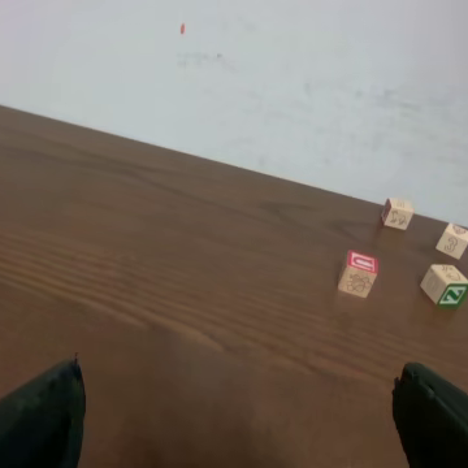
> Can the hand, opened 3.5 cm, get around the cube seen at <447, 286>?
no
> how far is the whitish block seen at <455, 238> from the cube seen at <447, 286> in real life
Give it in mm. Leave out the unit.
125
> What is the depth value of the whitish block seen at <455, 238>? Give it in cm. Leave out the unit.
51.5
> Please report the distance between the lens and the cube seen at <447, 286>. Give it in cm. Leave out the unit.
41.5
